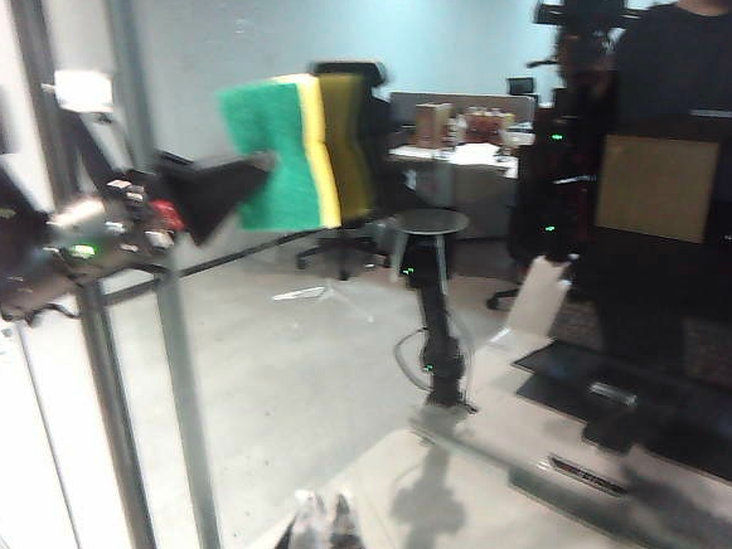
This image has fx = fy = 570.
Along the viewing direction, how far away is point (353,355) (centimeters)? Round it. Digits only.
298
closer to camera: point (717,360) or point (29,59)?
point (29,59)
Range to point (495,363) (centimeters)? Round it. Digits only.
131
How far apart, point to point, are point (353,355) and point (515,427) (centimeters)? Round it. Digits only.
192
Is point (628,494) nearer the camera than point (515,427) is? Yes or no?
Yes.
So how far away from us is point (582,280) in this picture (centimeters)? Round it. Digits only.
144
